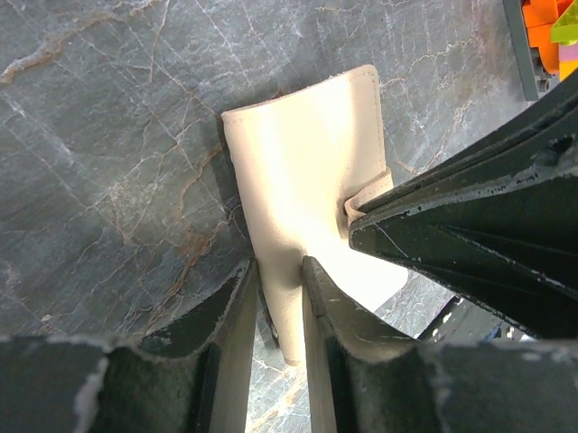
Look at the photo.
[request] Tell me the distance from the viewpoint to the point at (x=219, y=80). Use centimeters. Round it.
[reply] 13 cm
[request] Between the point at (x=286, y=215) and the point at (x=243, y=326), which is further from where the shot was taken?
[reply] the point at (x=286, y=215)
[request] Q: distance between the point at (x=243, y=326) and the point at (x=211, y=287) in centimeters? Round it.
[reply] 4 cm
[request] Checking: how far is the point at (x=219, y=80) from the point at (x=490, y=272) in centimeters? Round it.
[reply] 11 cm
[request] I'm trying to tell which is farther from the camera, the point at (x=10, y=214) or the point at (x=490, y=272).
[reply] the point at (x=490, y=272)
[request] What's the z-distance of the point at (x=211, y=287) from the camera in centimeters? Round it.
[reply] 14 cm
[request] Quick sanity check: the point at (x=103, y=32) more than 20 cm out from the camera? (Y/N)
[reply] N
